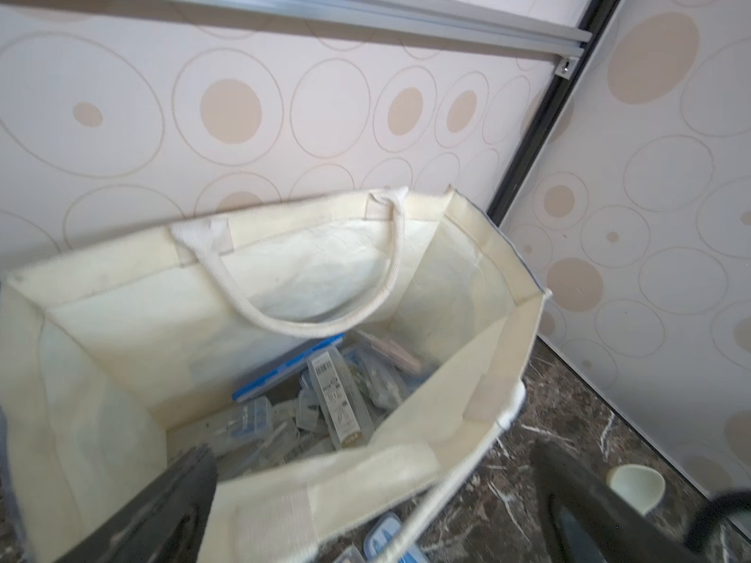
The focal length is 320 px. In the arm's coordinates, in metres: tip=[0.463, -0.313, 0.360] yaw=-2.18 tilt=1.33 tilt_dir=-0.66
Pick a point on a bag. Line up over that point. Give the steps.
Bag: at (131, 329)
Spot straight below the gripper: (336, 536)
Offset right in the picture ≈ -0.161 m
Offset up in the picture ≈ 0.116 m
Picture right, in the arm's axes = (cos(yaw), sin(yaw)) = (cos(-2.18), sin(-2.18)) = (-0.572, -0.820)
Picture up, in the arm's axes = (-sin(yaw), cos(yaw)) = (0.820, -0.572)
Move = offset right × picture right + offset up × picture up = -0.161 × (-0.572, -0.820) + 0.116 × (0.820, -0.572) = (0.187, 0.066) m
Target = tip + move = (0.463, -0.313) + (0.187, 0.066) = (0.650, -0.247) m
Distance to move = √(0.187² + 0.066²) = 0.198 m
Lined up to begin with (within 0.02 m)? 0.198 ≥ 0.02, so no
